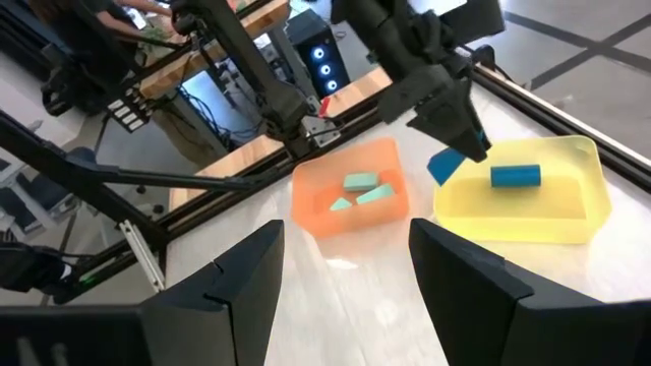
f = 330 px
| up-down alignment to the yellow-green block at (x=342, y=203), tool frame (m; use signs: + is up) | -0.17 |
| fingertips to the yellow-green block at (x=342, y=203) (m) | 0.44 |
